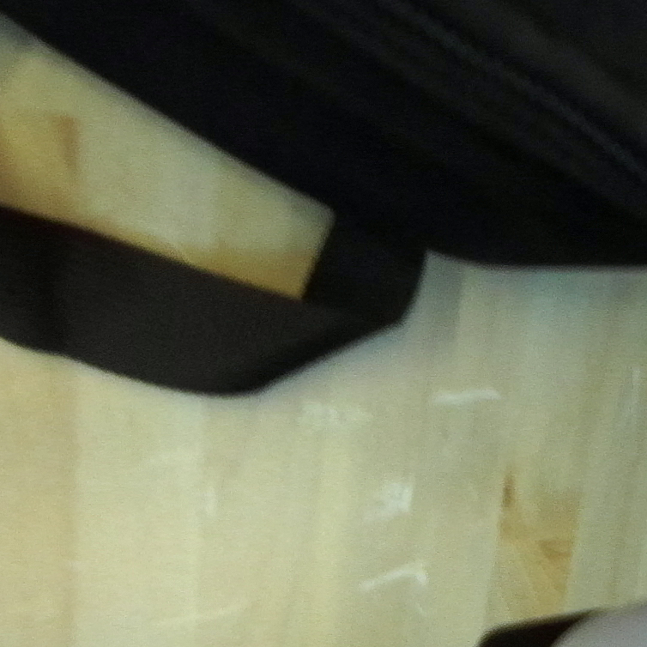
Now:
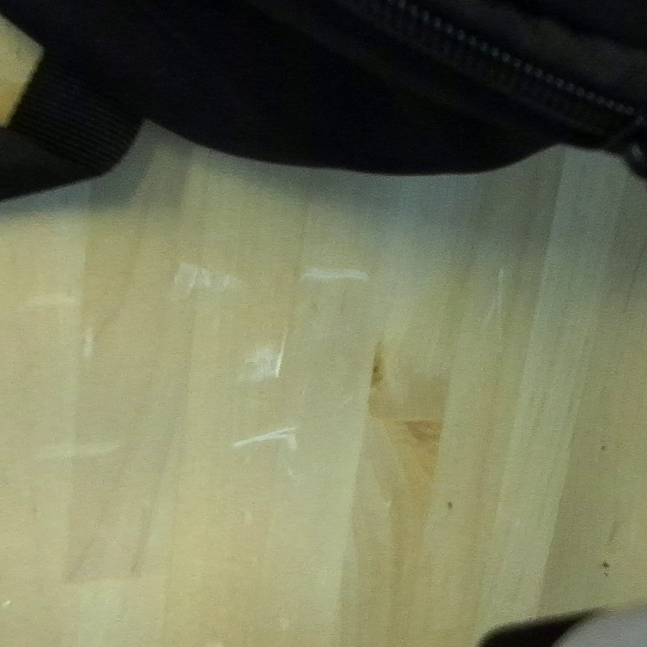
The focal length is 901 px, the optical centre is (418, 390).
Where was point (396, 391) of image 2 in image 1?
[528, 511]
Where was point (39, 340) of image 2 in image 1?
[159, 502]
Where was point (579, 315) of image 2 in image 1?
out of view
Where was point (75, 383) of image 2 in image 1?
[196, 543]
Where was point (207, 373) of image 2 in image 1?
[333, 516]
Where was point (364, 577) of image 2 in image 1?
out of view
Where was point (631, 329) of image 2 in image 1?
out of view
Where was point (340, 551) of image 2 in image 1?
out of view
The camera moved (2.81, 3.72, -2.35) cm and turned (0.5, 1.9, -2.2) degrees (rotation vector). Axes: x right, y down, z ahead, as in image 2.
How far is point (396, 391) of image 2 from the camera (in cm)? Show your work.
In image 1: (528, 511)
Lens distortion: small
Without the rotation = (528, 511) rotated by (-0.5, -1.9, 2.2) degrees = (493, 522)
Parallax in y = 522 - 391 = 131 px
Pixels from centre = 522 - 390 = 132 px
Depth = (focal length * move down - pixels from centre * move ahead) / parallax = (901 * 3.72 - 132 * (-2.35)) / 131 = (3351.72 - (-310.2)) / 131 = 3661.92 / 131 = 28.0 cm
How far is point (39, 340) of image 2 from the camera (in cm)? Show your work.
In image 1: (159, 502)
Lens distortion: small
Without the rotation = (159, 502) rotated by (-0.5, -1.9, 2.2) degrees = (122, 500)
Parallax in y = 500 - 340 = 160 px
Pixels from centre = 500 - 390 = 110 px
Depth = (focal length * move down - pixels from centre * move ahead) / parallax = (901 * 3.72 - 110 * (-2.35)) / 160 = (3351.72 - (-258.5)) / 160 = 3610.22 / 160 = 22.6 cm
